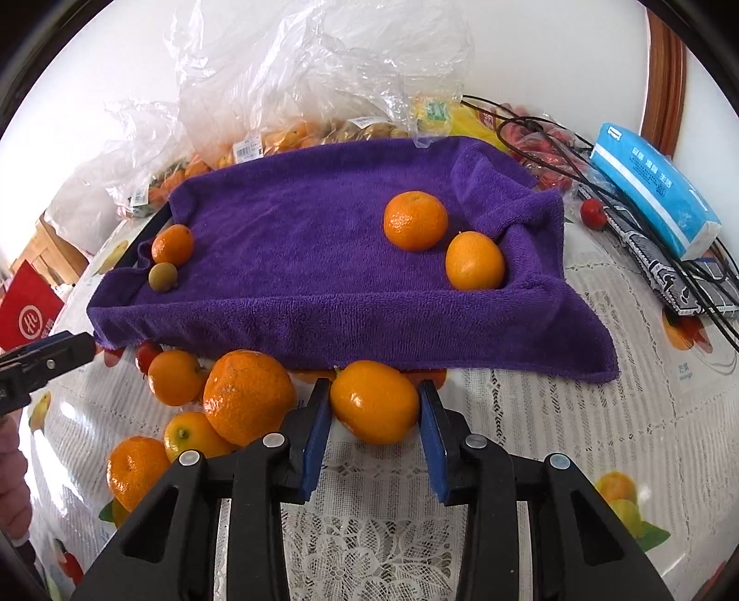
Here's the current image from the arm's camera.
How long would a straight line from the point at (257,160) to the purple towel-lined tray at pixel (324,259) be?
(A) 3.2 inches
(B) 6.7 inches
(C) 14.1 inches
B
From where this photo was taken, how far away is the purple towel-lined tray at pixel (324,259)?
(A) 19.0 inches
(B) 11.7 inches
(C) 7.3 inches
C
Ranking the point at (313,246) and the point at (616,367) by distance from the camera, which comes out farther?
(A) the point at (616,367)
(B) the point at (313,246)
B
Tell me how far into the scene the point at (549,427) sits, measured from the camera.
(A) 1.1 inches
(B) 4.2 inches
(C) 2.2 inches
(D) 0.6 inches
B
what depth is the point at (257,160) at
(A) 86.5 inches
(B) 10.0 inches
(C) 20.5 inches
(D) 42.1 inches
B
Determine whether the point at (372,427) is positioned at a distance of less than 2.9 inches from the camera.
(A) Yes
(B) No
B
